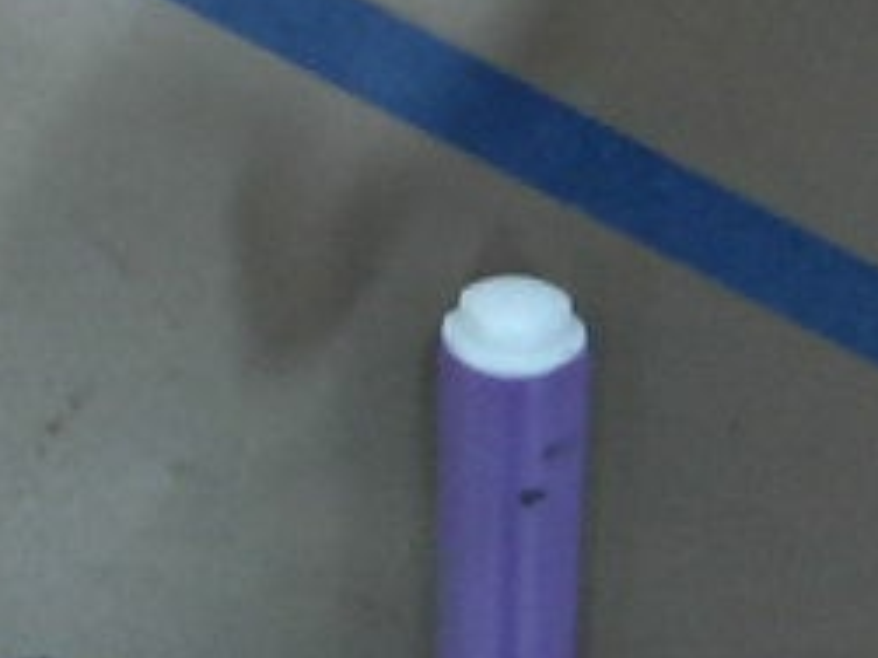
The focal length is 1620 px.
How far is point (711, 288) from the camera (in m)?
0.178
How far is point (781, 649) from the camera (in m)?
0.192
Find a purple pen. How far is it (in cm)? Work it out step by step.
Position in the image: (515, 344)
Edges: (440, 608), (573, 609)
Apparent size = sqrt((573 - 440)**2 + (609 - 608)**2) = 133 px
True size ~ 1.5 cm
Depth = focal length * true size / apparent size = 1620 * 1.5 / 133 = 18.3 cm
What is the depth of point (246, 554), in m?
0.190
